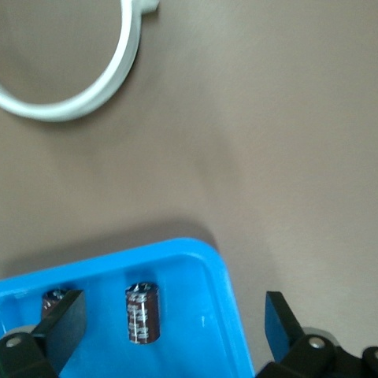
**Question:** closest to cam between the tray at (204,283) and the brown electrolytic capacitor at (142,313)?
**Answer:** the brown electrolytic capacitor

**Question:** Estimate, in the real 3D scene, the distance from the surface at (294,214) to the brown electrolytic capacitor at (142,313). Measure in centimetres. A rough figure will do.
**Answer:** 15 cm

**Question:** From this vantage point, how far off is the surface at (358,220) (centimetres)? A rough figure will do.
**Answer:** 26 cm

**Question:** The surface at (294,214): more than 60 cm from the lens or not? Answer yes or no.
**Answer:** no

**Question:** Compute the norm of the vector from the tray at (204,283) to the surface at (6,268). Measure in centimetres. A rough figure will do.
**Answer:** 20 cm

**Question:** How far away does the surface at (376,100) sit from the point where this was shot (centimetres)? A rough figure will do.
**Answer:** 25 cm

